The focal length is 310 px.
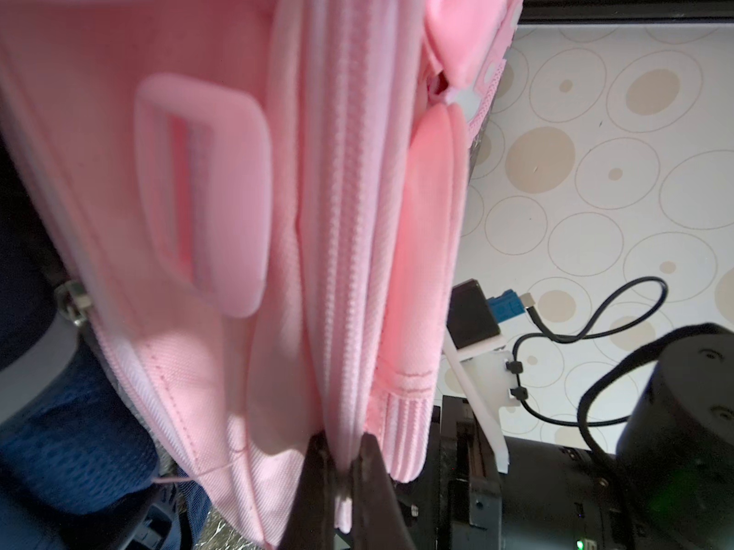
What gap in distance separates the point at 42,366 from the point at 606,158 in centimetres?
69.0

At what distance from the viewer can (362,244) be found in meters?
0.062

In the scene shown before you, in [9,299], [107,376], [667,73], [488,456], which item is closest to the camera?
[9,299]

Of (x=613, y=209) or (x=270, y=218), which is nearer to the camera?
(x=270, y=218)

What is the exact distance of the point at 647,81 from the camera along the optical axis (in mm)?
502

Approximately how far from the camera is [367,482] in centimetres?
7.1

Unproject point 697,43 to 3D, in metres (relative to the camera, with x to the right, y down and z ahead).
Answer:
(0.463, -0.306, 0.474)

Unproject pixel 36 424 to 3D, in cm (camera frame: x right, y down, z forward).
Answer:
(-7.6, 3.2, 6.5)

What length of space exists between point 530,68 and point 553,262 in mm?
322

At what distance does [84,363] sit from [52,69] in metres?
0.063

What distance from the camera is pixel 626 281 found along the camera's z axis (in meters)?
0.553

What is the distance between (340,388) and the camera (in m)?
0.073

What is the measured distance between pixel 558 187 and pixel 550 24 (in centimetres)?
24.6

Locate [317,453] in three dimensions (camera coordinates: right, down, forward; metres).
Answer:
(-0.014, 0.045, 0.082)

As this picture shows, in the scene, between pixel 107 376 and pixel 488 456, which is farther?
pixel 488 456

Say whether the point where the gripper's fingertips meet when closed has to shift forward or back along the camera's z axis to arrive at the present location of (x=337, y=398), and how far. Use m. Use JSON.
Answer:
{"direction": "back", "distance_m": 0.022}

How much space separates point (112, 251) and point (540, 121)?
2.182 feet

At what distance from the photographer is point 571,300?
593 mm

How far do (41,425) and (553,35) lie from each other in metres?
0.732

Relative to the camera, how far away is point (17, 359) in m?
0.058

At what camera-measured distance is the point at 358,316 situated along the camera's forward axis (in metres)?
0.067

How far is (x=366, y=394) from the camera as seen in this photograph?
7.5cm

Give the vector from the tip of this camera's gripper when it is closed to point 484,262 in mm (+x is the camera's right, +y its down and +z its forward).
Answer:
(243, -73, 554)

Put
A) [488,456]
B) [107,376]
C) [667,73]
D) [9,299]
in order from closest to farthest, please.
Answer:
[9,299], [107,376], [488,456], [667,73]

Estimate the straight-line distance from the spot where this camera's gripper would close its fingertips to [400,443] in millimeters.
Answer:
19

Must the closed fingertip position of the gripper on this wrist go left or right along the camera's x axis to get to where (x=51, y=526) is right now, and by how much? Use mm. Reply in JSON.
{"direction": "left", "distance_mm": 83}

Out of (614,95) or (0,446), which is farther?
(614,95)
